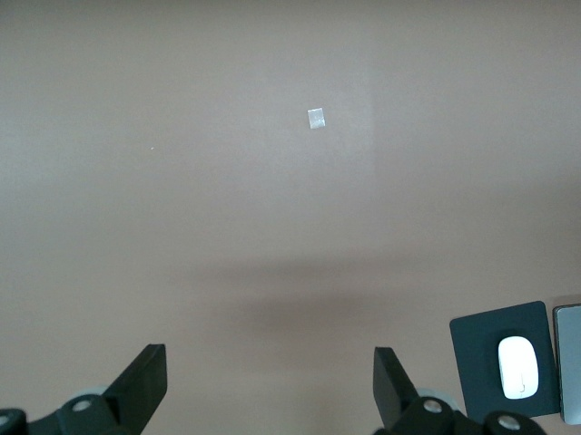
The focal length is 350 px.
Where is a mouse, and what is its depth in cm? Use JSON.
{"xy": [517, 366], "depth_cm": 58.2}
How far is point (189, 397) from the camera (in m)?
0.64
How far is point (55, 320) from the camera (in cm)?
63.0
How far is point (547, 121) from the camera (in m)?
0.56
